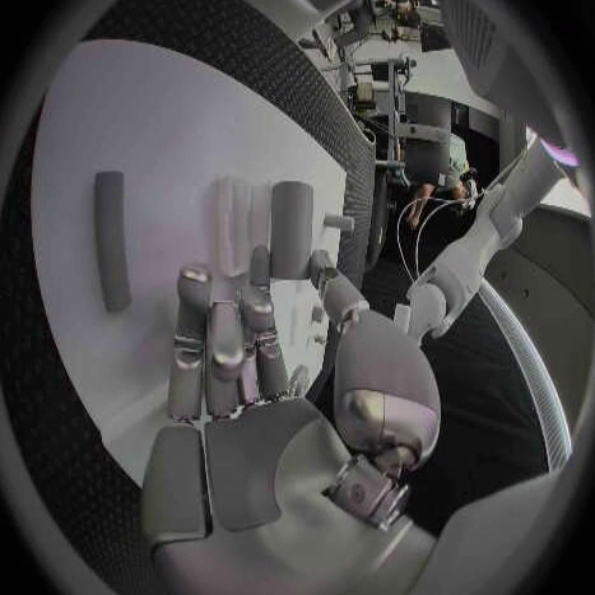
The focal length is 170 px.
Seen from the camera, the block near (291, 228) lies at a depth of 126 millimeters.
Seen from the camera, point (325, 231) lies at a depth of 254 millimeters.
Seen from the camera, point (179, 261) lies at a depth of 88 millimeters.
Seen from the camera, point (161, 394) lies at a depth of 89 millimeters.
